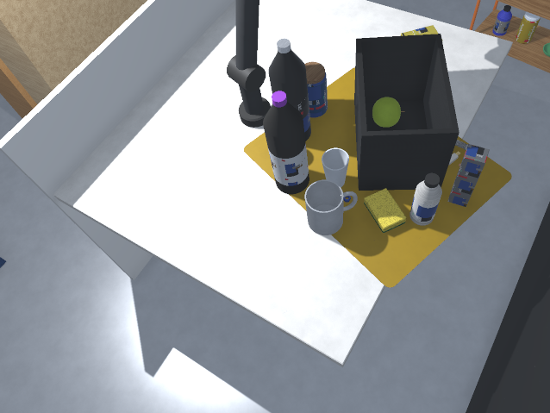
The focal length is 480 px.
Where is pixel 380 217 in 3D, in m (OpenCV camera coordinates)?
(0.249, 0.026, 1.124)

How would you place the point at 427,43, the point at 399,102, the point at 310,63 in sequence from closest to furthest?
the point at 427,43 → the point at 310,63 → the point at 399,102

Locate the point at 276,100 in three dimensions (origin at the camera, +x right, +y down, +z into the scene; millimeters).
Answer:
(3, -215, 967)

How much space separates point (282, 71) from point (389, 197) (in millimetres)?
390

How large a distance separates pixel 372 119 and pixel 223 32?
60.4 cm

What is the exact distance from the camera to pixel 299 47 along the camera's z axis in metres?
1.481

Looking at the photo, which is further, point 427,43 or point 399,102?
point 399,102

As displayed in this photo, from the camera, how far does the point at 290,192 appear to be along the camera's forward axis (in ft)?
3.971

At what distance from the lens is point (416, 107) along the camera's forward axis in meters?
1.304

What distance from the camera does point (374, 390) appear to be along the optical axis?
1534 mm

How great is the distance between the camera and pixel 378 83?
4.159 ft

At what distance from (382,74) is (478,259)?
0.840 meters

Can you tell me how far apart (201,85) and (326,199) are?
569 millimetres

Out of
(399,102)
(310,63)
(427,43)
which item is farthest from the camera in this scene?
(399,102)

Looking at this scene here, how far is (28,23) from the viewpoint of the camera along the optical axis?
1531mm

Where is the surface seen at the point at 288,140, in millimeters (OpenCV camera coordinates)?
(29, -143, 1026)

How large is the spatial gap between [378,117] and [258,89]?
0.322 meters

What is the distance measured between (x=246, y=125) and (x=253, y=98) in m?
0.097

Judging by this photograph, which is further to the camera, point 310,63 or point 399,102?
point 399,102

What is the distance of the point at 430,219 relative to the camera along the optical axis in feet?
3.642

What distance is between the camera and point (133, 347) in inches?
66.91

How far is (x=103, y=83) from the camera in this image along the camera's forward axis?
129.5 cm
